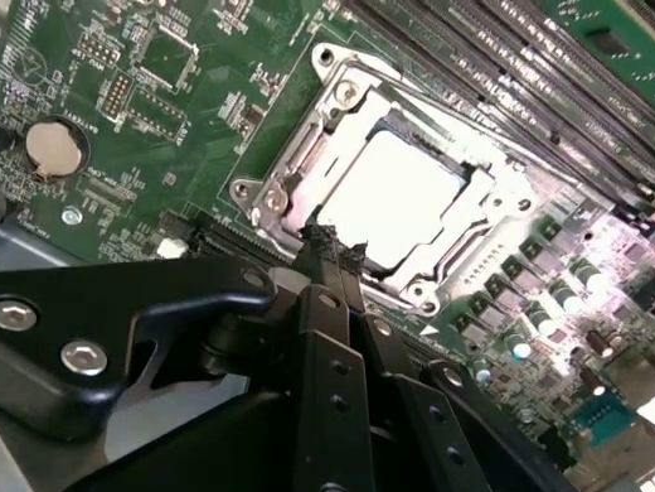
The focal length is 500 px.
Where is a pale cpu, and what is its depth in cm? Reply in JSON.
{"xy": [404, 196], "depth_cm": 18.4}
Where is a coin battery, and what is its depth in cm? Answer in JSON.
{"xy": [54, 145], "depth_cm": 18.0}
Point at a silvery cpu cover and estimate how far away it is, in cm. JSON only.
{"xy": [290, 150], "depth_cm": 18.0}
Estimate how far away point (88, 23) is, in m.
0.165
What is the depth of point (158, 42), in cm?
16.7
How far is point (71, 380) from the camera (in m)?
0.068
